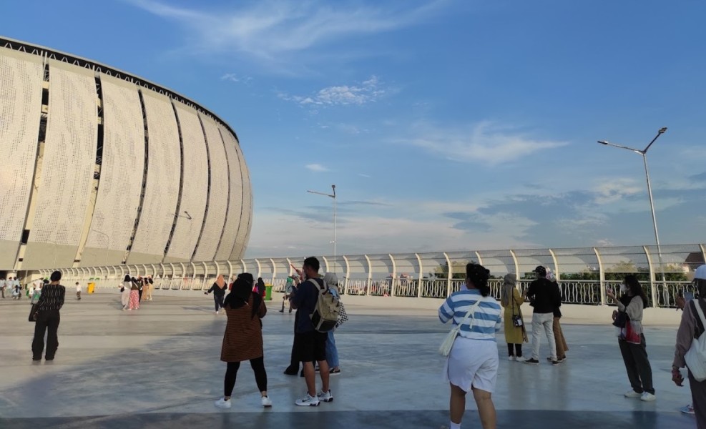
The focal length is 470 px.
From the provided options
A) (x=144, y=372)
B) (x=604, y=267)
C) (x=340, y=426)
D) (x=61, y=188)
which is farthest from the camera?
(x=61, y=188)

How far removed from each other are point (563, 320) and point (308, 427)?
13.5 metres

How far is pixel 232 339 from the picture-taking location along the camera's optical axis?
4934mm

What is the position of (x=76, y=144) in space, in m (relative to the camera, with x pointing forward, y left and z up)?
(65.56, 38.40, 9.70)

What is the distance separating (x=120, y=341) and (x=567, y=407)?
821 centimetres

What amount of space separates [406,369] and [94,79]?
255 ft

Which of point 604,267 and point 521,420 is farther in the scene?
point 604,267

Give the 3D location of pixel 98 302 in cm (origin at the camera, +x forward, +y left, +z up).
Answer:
(2469, 1333, -459)

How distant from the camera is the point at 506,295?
7805mm

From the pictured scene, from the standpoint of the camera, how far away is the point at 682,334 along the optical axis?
3.84 meters

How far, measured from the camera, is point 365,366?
701 centimetres

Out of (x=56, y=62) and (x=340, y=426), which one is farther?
(x=56, y=62)

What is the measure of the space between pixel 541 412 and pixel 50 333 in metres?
7.03

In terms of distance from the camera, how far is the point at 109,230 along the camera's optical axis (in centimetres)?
6906

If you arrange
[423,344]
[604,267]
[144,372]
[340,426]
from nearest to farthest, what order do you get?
[340,426] → [144,372] → [423,344] → [604,267]

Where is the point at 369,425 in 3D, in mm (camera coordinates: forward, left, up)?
(4195, -146, -1875)

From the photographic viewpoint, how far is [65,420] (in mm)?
4215

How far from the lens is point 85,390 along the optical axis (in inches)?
210

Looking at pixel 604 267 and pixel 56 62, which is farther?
pixel 56 62

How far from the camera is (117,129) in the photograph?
70000 mm

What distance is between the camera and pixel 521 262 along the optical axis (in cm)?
1791

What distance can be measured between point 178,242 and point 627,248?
238 ft

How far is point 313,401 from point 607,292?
148 inches
